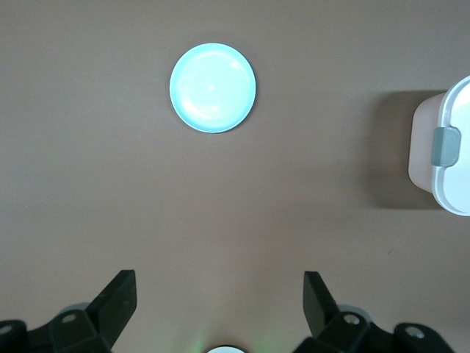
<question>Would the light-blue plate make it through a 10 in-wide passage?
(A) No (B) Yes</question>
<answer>B</answer>
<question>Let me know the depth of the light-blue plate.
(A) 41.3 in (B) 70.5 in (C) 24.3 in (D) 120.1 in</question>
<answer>C</answer>
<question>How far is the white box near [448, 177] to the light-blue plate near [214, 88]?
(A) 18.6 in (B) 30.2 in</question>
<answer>A</answer>
